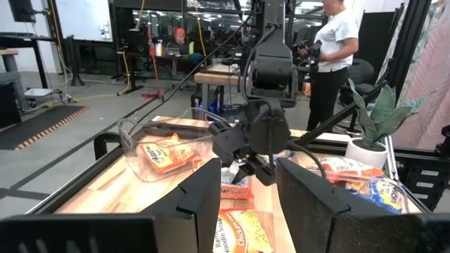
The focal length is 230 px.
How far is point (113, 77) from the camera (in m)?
4.99
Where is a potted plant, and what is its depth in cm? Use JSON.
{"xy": [380, 121], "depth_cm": 55.7}
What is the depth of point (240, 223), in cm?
38.3
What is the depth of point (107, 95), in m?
4.18
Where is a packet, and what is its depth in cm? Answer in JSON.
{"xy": [169, 154], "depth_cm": 55.0}
